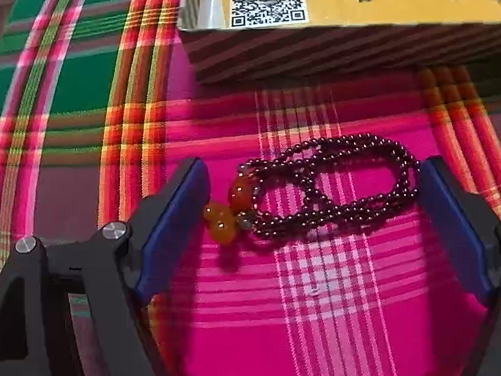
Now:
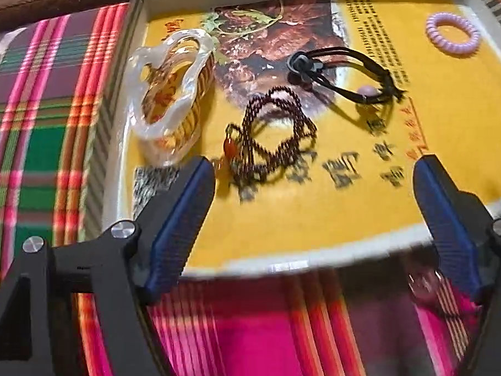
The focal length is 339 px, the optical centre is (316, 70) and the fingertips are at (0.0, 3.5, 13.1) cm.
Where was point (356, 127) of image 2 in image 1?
out of view
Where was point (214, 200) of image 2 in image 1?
out of view
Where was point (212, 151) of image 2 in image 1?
out of view
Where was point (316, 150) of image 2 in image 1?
out of view
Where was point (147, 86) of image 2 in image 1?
out of view
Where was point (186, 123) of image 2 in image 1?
out of view
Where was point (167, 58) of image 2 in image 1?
out of view
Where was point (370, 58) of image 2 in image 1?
out of view
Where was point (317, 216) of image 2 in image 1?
[439, 14]
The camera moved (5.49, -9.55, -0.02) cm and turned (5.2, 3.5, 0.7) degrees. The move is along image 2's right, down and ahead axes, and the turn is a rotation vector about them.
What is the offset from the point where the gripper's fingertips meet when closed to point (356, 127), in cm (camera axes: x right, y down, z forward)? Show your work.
Same point in image 1: out of view, so can't triangulate
Depth ≈ 22.0 cm
Right of the camera = (x - centre x) * depth / focal length = (356 - 316) * 22.0 / 339 = 2.6 cm
Down from the camera = (y - centre y) * depth / focal length = (127 - 70) * 22.0 / 339 = 3.7 cm
Offset = (right, down, depth) - fingertips = (2.6, 3.7, 22.0) - (0.0, 3.5, 13.1) = (2.6, 0.2, 8.9) cm
Is that point where the fingertips would close? no
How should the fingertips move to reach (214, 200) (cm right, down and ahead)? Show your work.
Same point in image 1: out of view, so can't triangulate
Depth ≈ 17.8 cm
Right of the camera ≈ -5.8 cm
Down from the camera ≈ 7.4 cm
Offset = (right, down, depth) - fingertips = (-5.8, 7.4, 17.8) - (0.0, 3.5, 13.1) = (-5.8, 3.9, 4.7) cm
Is that point where the fingertips would close? no
